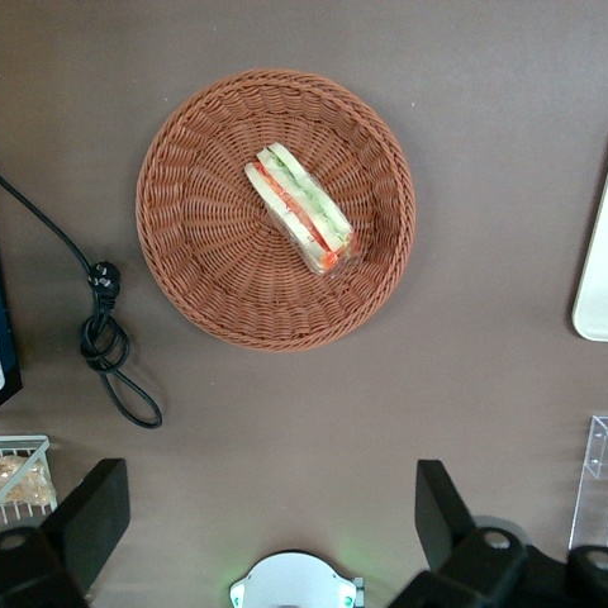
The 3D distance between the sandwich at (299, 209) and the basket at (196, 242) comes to 154 mm.
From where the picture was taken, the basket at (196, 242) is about 565 mm away.
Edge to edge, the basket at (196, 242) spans 290 mm.
